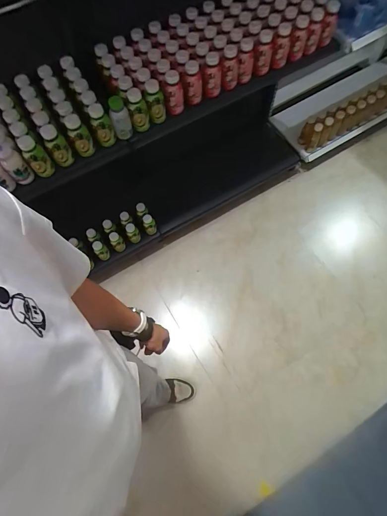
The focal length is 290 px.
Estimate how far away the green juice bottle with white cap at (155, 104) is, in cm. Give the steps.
Endpoints: (149, 79), (161, 123)
Real size ≈ 14.4 cm
Size in the image = √((161 − 149)² + (123 − 79)²) = 46 px
Distance from the camera = focal length × real size ÷ size in the image = 290 × 14.4 ÷ 46 = 90.8 cm
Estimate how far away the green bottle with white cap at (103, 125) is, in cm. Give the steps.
Endpoints: (92, 104), (110, 146)
Real size ≈ 14.4 cm
Size in the image = √((110 − 92)² + (146 − 104)²) = 46 px
Distance from the camera = focal length × real size ÷ size in the image = 290 × 14.4 ÷ 46 = 90.8 cm
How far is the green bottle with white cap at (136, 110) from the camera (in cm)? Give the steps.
Endpoints: (131, 87), (144, 132)
Real size ≈ 14.3 cm
Size in the image = √((144 − 131)² + (132 − 87)²) = 47 px
Distance from the camera = focal length × real size ÷ size in the image = 290 × 14.3 ÷ 47 = 88.2 cm
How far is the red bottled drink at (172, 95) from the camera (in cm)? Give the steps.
Endpoints: (171, 69), (175, 115)
Real size ≈ 14.8 cm
Size in the image = √((175 − 171)² + (115 − 69)²) = 46 px
Distance from the camera = focal length × real size ÷ size in the image = 290 × 14.8 ÷ 46 = 93.3 cm
